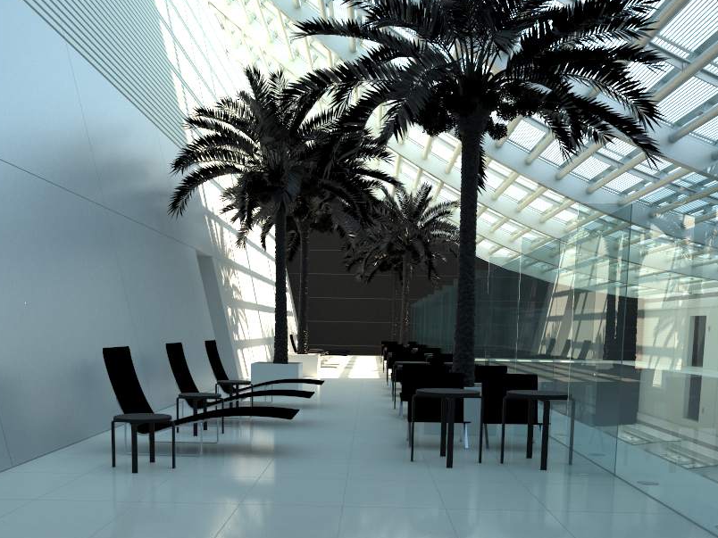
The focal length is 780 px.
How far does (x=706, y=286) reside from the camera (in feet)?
19.2

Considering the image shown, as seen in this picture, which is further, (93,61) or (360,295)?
(360,295)

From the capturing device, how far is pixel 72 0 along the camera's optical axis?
1381 cm

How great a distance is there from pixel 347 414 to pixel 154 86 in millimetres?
9796

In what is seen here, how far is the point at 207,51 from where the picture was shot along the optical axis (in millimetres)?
29445

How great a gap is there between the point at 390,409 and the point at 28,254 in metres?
6.66

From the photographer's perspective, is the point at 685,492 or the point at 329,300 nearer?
the point at 685,492

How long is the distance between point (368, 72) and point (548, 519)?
738 centimetres

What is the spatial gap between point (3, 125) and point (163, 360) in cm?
533

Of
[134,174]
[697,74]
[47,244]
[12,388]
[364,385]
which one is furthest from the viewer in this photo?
[364,385]

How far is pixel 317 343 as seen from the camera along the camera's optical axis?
41.3 meters

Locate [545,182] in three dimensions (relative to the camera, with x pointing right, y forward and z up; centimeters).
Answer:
(524, 2288, 236)

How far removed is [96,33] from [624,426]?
11702 millimetres

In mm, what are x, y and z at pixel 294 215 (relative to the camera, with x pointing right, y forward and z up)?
(-1786, 22258, 1421)

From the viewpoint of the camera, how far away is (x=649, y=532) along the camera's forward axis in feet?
17.5

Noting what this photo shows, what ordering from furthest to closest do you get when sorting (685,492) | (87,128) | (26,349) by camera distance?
1. (87,128)
2. (26,349)
3. (685,492)

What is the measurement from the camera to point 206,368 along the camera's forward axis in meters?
17.0

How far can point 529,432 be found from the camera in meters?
8.52

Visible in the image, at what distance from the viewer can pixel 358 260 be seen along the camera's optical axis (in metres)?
38.8

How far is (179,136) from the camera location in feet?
66.4

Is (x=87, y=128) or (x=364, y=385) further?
(x=364, y=385)

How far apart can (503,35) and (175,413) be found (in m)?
7.25

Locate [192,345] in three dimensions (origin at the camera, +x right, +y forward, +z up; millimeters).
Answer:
(-3450, 16155, -1576)
